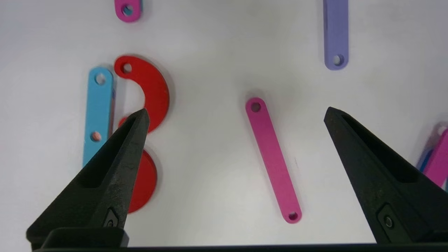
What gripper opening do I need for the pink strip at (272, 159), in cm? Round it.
2 centimetres
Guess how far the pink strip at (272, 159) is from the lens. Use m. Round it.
0.21 metres
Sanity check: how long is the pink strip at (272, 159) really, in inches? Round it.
5 inches
